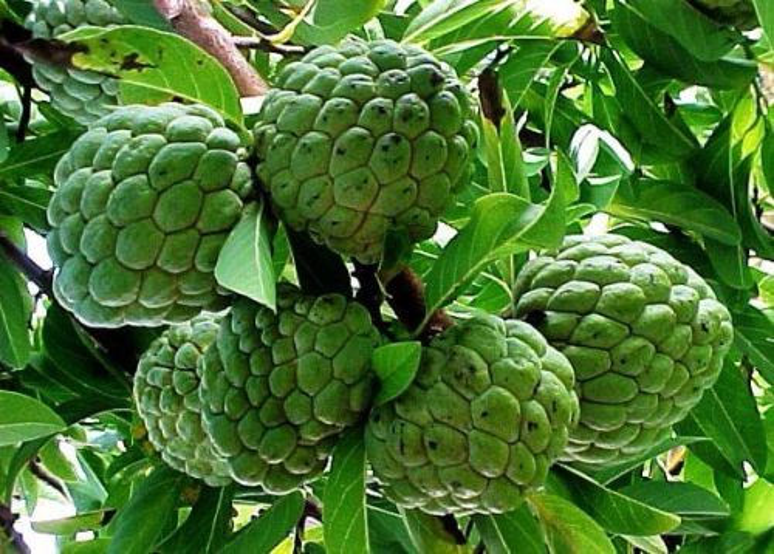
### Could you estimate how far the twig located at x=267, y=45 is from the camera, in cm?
80.3 cm.

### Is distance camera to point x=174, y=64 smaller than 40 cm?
No.

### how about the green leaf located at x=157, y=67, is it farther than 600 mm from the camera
Yes.

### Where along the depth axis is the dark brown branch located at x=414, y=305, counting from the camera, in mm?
719 mm.

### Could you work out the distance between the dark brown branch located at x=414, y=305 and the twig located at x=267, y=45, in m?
0.148 m.

